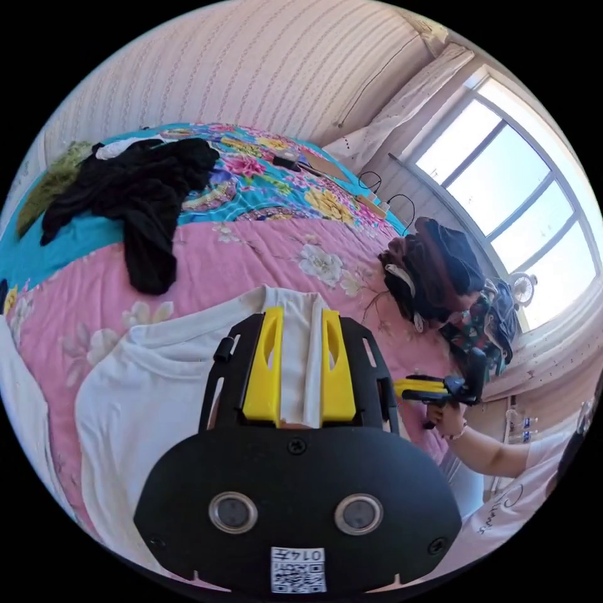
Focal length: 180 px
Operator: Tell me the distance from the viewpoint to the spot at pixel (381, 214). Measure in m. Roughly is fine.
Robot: 0.84 meters
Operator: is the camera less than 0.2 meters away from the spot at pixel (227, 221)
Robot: no
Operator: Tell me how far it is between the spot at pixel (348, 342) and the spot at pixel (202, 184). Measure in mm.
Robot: 517 millimeters
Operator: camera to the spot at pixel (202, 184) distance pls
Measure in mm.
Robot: 354 millimeters
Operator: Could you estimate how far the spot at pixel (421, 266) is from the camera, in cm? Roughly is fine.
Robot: 44 centimeters
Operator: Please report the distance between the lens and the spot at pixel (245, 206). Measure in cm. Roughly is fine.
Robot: 40 centimeters
